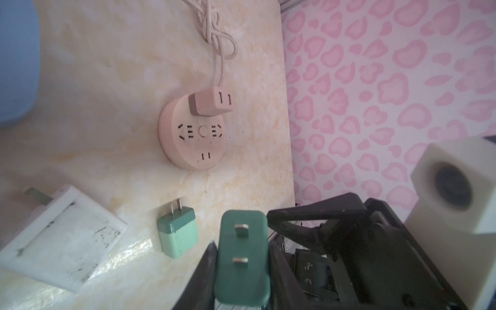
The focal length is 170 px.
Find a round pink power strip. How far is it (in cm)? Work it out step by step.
Pixel: (192, 137)
Edges: (158, 133), (224, 131)
Apparent size = √((224 − 158)² + (133 − 131)²) = 66 px
Physical size ≈ 9.7 cm
Distance from the camera = focal length × physical size / apparent size = 170 × 9.7 / 66 = 25.0 cm
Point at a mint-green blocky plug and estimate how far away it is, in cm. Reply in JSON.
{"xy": [178, 230], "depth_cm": 20.7}
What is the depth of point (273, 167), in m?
0.50
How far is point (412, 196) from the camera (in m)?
0.51
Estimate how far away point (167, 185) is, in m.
0.23
